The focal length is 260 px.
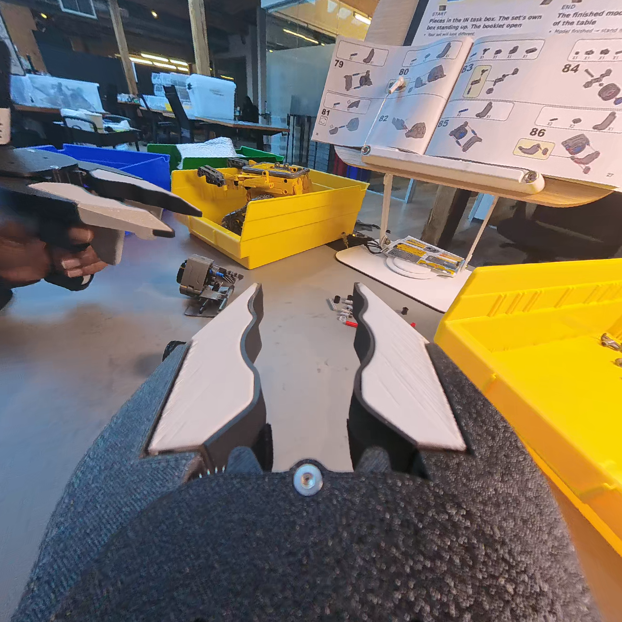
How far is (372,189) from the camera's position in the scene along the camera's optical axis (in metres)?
4.481

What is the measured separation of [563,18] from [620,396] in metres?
0.376

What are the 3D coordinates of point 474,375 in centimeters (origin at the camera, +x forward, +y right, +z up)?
(21.4, 13.4, -5.3)

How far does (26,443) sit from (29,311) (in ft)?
0.574

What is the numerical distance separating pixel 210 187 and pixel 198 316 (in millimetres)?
304

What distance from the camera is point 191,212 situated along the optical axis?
260mm

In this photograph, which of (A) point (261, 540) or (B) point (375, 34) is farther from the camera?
(B) point (375, 34)

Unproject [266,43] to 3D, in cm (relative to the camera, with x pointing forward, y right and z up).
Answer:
(492.3, -84.0, 504.5)

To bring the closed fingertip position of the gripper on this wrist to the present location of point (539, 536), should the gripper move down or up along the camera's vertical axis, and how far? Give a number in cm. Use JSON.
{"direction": "down", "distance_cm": 5.6}

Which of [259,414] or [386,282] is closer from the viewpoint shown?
[259,414]

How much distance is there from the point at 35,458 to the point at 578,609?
258 mm

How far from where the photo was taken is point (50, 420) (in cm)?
18.8

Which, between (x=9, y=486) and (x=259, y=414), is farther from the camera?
(x=9, y=486)

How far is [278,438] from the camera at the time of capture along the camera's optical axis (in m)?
0.192

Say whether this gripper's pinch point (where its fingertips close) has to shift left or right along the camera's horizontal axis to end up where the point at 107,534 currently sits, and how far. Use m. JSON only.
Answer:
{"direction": "left", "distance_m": 0.037}

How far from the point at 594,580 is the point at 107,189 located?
447mm

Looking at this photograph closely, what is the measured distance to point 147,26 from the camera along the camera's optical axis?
496.6 cm

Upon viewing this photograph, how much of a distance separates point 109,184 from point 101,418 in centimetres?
20.5

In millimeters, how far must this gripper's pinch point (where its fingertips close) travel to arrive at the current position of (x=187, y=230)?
442

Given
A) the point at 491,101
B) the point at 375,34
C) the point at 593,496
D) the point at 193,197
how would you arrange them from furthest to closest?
the point at 193,197
the point at 375,34
the point at 491,101
the point at 593,496

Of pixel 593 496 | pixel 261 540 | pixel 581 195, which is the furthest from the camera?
pixel 581 195

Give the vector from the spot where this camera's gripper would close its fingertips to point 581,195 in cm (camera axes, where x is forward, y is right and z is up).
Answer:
(10.9, 27.2, 10.2)

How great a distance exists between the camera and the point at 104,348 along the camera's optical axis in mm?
247

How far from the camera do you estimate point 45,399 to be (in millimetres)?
201

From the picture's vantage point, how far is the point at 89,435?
0.597ft

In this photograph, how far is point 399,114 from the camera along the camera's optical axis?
335mm

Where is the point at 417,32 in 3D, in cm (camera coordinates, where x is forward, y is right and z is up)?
(33.0, 13.4, 35.2)
